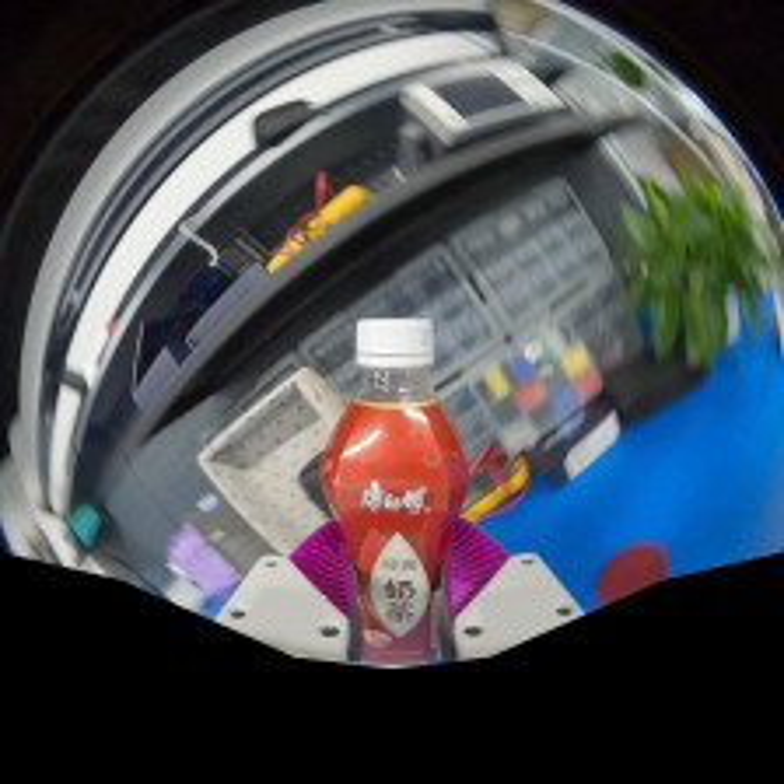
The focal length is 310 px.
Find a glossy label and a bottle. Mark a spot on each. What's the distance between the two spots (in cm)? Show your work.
Glossy label: pixel (393, 561), depth ≈ 10.3 cm
Bottle: pixel (393, 474), depth ≈ 9.5 cm
Difference in the image plane ≈ 3.8 cm
Depth difference = 10.3 - 9.5 = 0.8 cm
Total distance = √(difference in the image plane² + depth difference²) = √(3.8² + 0.8²) = 3.9 cm
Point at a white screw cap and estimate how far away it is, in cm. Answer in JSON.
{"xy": [397, 344], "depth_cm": 10.1}
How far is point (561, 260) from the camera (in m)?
0.430
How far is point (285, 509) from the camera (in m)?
0.530
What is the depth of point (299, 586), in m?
0.077
